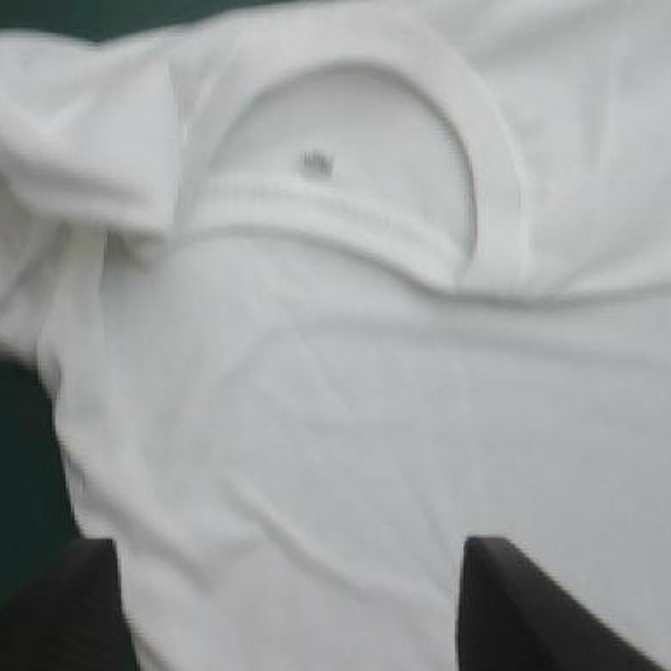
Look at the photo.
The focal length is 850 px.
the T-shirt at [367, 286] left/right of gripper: Right
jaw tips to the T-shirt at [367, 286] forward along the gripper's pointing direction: 9.7 inches
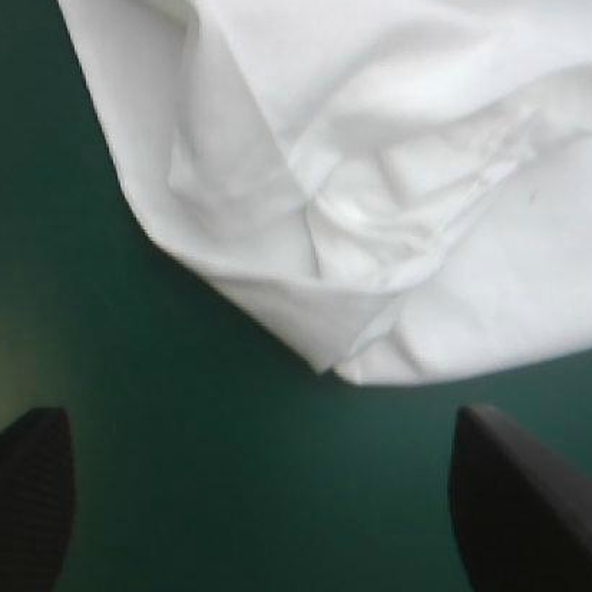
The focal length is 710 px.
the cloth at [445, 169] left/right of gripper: Right
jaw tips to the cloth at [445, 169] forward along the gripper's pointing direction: 6.1 inches
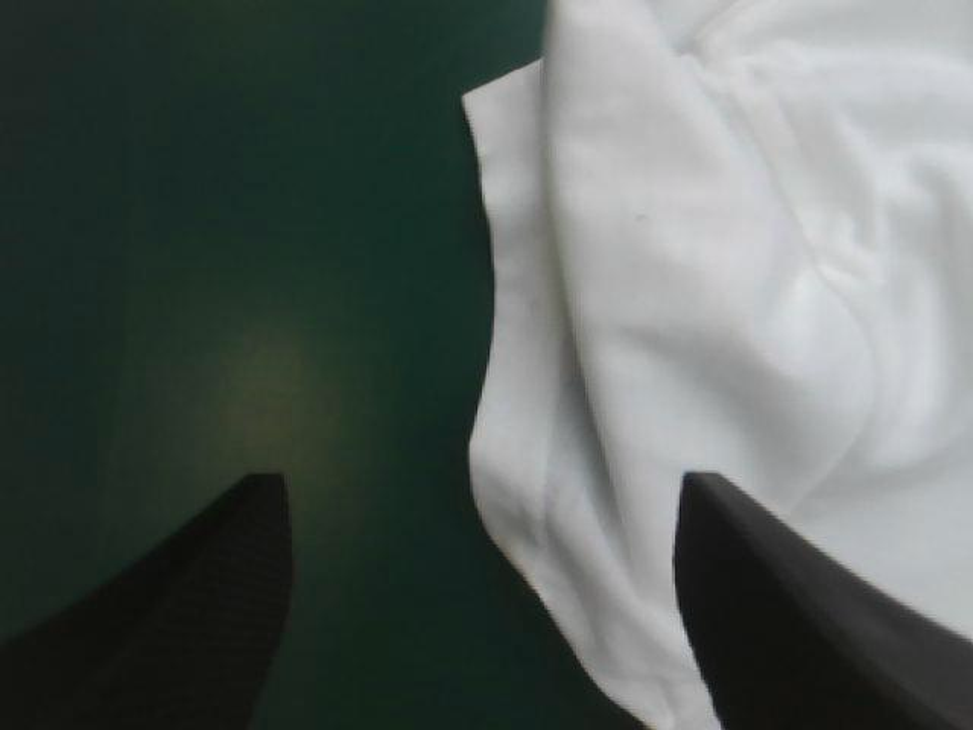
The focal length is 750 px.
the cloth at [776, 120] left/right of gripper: Right
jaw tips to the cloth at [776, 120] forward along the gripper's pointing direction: 5.0 inches
